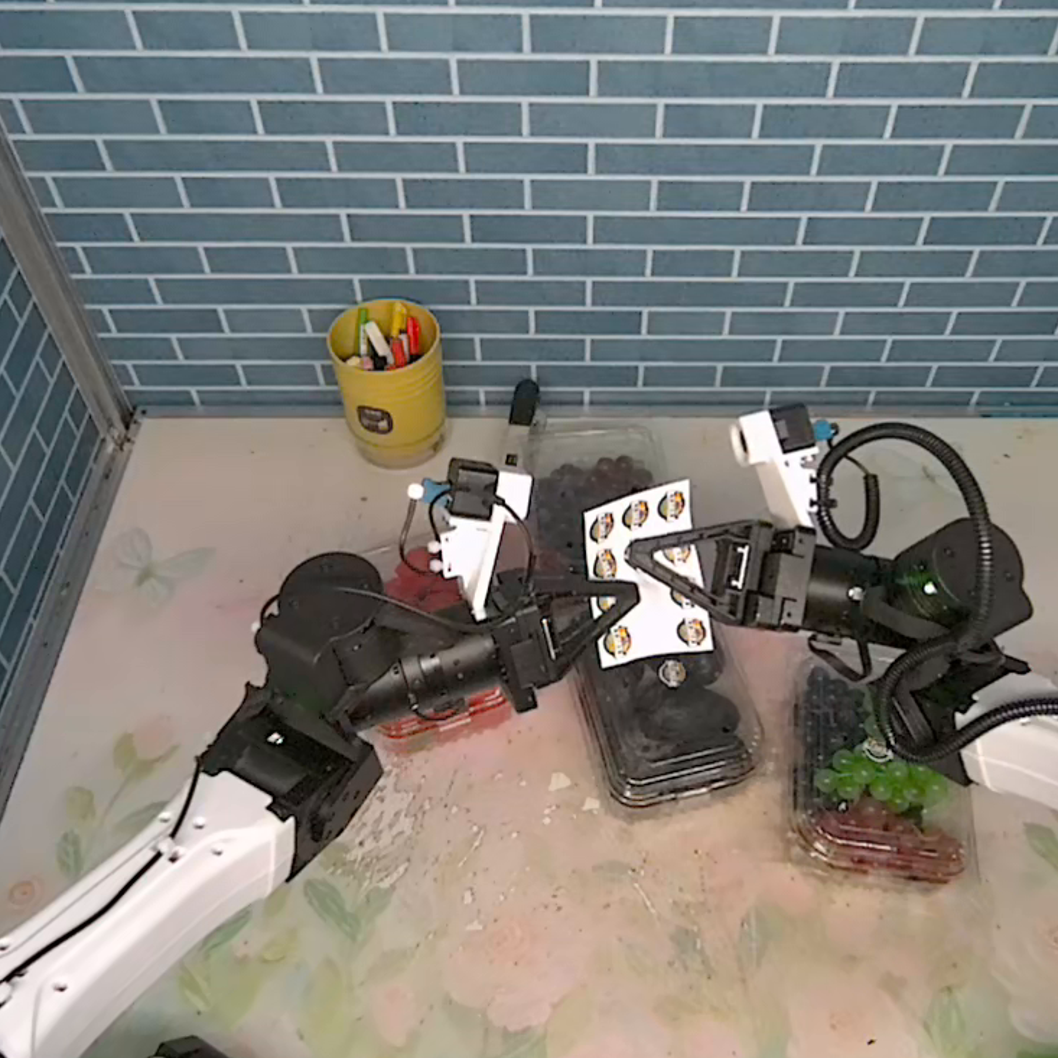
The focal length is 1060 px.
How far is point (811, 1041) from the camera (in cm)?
81.1
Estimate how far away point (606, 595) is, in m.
0.672
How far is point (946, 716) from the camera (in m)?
0.634
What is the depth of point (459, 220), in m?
1.074
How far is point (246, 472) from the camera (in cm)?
119.0
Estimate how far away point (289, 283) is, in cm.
113.5
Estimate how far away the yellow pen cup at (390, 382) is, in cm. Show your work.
Real size ≈ 10.6 cm
Edges: (338, 382), (443, 382)
Size in the image = 443 − 338 = 105 px
Distance = focal length × real size ÷ size in the image = 1060 × 10.6 ÷ 105 = 107.0 cm
